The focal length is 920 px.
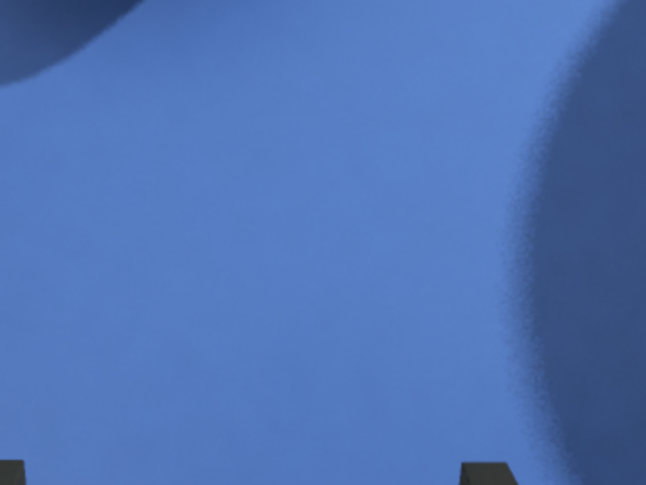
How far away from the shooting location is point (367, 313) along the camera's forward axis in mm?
167

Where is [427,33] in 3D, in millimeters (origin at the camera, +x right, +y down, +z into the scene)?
(19, -38, 168)

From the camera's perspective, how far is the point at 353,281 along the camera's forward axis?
0.551 feet

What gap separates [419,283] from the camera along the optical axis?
0.543 feet

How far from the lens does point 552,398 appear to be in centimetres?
16.0

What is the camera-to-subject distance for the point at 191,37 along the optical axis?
177mm

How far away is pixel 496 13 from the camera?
0.17 meters

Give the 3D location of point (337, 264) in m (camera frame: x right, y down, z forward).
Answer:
(0.002, 0.004, 0.169)

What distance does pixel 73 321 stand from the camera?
0.18m

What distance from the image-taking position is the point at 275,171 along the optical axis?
17.2cm

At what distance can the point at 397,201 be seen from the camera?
0.17 metres
